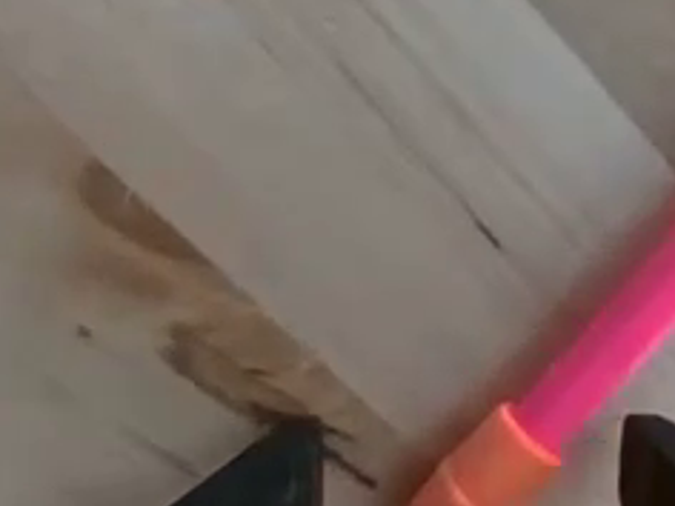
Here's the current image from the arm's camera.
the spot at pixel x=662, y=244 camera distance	4.1 inches
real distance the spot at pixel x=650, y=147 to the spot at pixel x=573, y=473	1.6 inches
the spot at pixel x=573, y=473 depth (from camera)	4.4 inches
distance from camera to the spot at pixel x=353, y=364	4.3 inches
